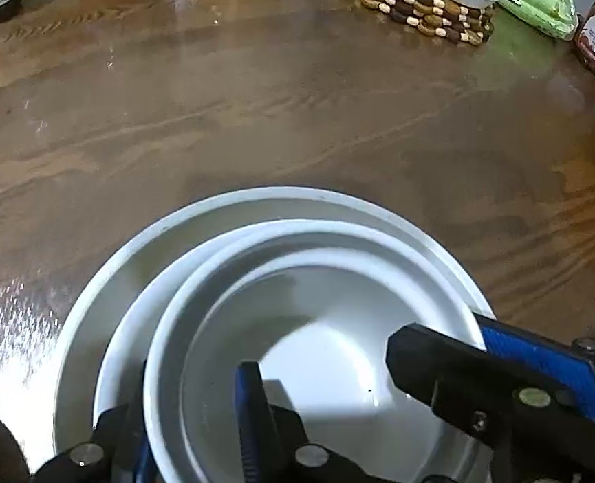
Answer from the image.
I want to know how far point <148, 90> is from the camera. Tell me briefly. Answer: I'd estimate 9.1 in.
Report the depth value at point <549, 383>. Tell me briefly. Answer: Its depth is about 3.0 in.
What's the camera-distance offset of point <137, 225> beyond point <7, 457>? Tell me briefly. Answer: It's 2.5 in deeper.
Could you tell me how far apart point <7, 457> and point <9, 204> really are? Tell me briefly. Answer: I get 5.0 in.
